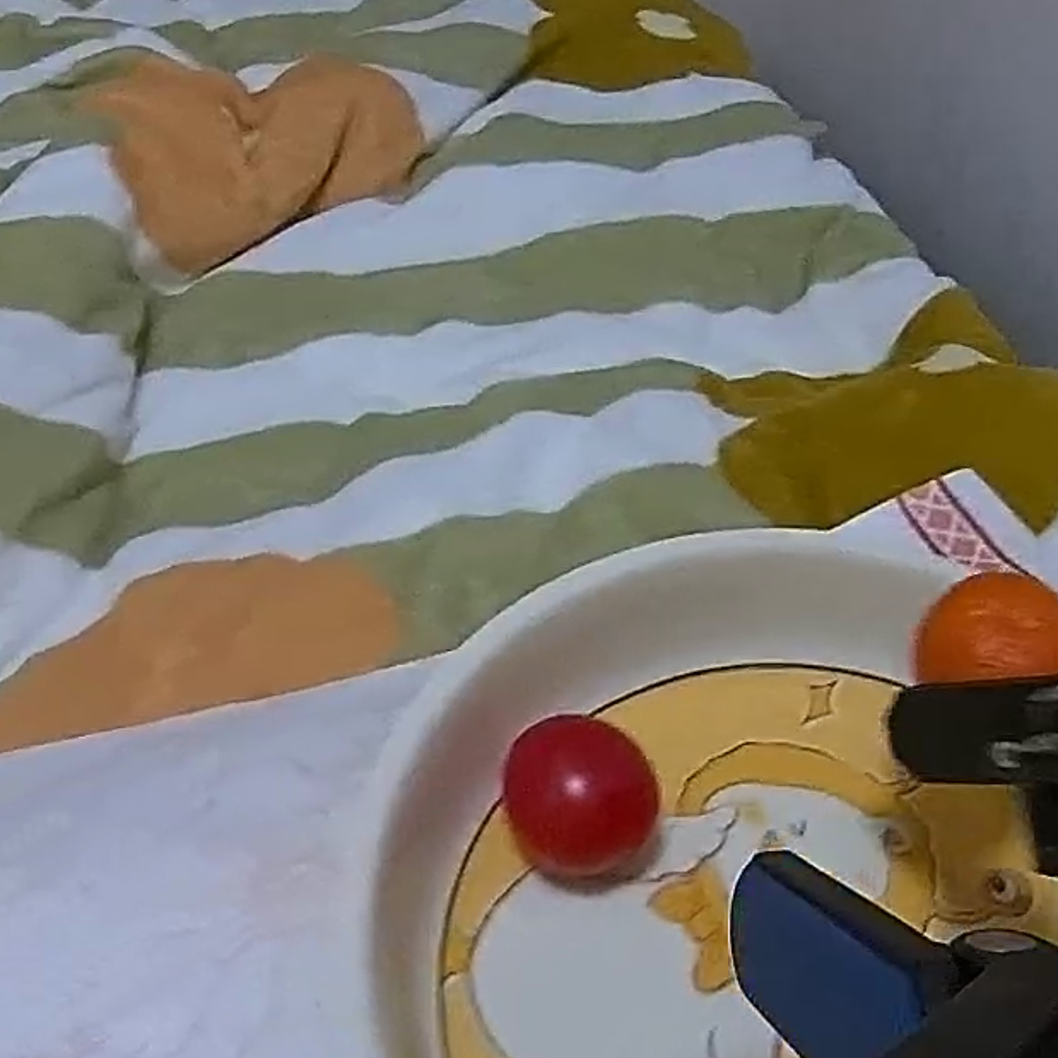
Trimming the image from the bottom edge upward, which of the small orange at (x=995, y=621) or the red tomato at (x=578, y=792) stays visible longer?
the small orange
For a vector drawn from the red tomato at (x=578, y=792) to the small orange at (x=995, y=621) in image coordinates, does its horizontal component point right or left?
right
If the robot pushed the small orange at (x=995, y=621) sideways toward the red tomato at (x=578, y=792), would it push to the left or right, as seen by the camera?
left
